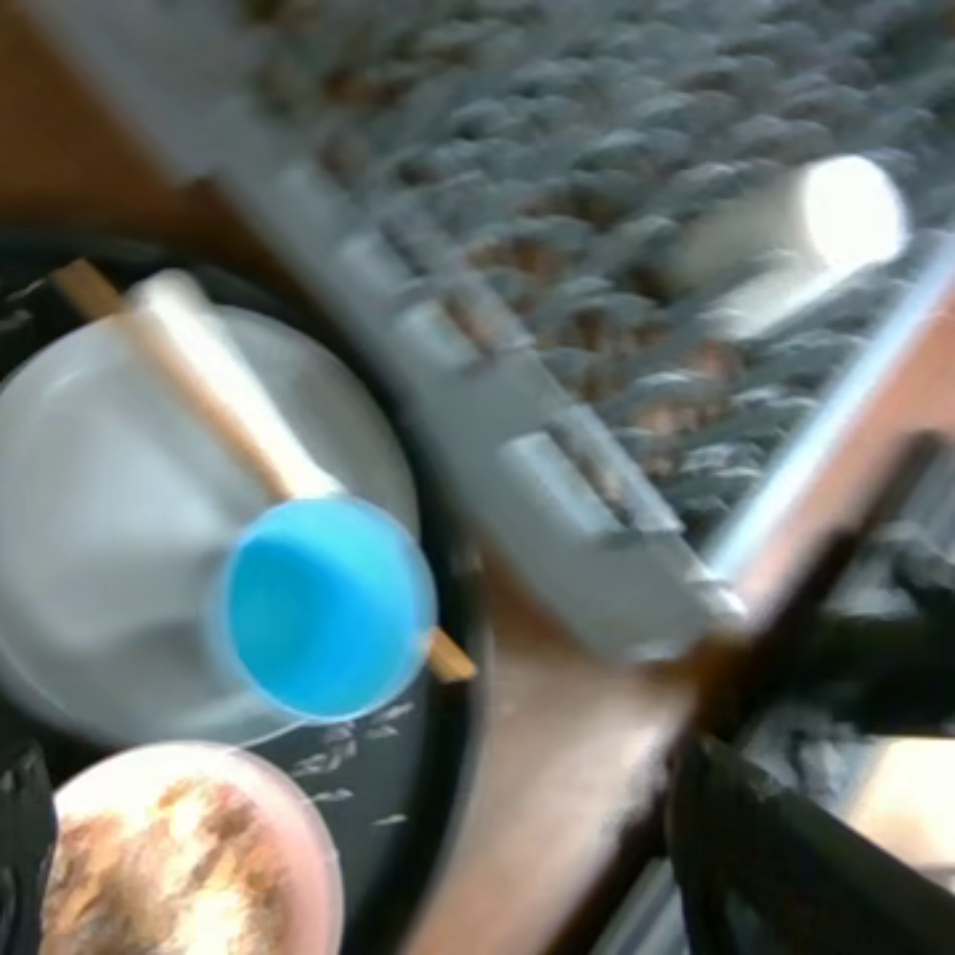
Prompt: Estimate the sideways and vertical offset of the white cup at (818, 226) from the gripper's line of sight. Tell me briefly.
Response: Roughly 212 mm to the right and 1 mm up.

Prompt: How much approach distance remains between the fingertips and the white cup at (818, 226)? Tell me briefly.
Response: 344 mm forward.

